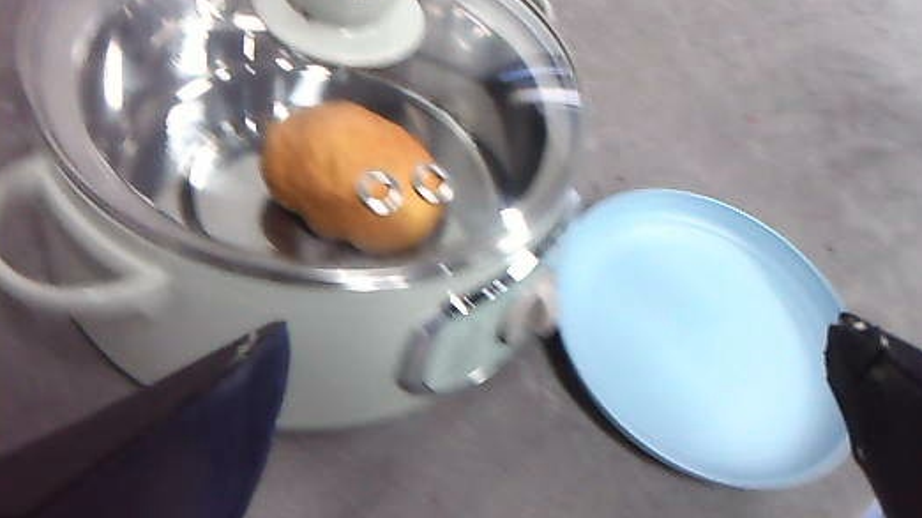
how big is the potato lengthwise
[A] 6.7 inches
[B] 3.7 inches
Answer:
B
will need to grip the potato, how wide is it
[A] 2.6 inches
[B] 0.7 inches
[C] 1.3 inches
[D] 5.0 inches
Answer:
A
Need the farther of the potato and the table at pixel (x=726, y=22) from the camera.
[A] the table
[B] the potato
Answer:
A
